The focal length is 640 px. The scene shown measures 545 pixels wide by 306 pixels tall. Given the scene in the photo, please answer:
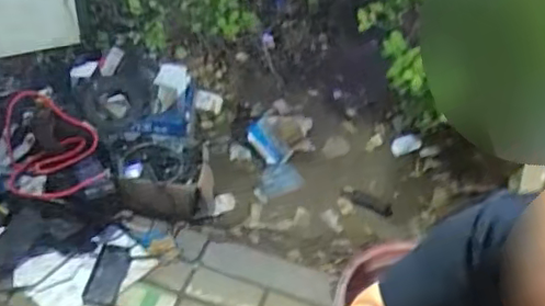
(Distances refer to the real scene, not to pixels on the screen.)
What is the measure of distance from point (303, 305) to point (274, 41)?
1.09 m

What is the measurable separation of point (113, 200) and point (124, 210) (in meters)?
0.04

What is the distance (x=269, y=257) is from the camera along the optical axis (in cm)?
167.5

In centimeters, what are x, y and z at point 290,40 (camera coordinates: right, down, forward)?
(6.2, -40.6, 230.9)

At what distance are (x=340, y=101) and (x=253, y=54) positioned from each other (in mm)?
338

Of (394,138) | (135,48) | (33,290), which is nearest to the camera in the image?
(33,290)

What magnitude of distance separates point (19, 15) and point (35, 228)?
20.84 inches

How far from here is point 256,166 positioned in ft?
6.26

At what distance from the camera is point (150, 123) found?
1813 millimetres

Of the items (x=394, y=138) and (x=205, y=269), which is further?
(x=394, y=138)

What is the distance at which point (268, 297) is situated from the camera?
155.4 cm

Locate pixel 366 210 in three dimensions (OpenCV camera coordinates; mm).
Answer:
(265, 161, 1811)

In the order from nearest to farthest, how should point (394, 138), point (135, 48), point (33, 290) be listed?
point (33, 290) → point (135, 48) → point (394, 138)

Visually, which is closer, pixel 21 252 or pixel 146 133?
pixel 21 252

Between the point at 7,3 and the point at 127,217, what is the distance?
604 mm

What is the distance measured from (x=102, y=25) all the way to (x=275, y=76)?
0.58 meters

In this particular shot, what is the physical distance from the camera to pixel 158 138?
1.79 meters

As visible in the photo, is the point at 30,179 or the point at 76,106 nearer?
the point at 30,179

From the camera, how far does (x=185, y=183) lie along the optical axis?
66.15 inches

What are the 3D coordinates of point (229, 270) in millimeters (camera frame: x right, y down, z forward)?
(-109, 299, 1613)

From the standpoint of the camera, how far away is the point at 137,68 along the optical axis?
180.4 cm

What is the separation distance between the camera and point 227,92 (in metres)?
2.14

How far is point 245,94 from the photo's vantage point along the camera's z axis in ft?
7.01
